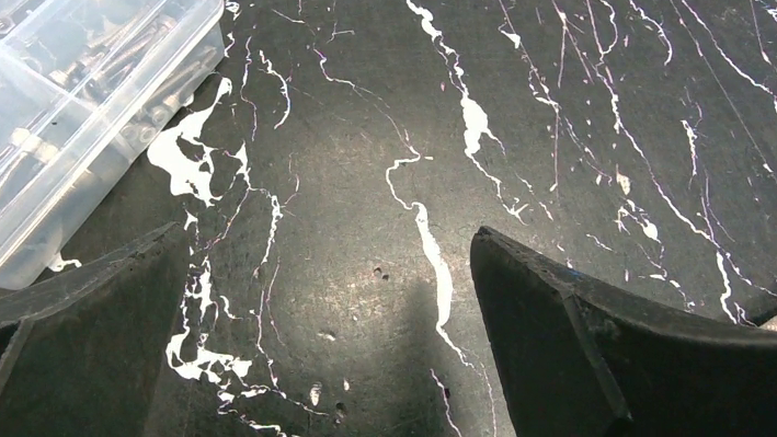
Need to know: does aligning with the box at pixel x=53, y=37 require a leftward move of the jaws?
Yes
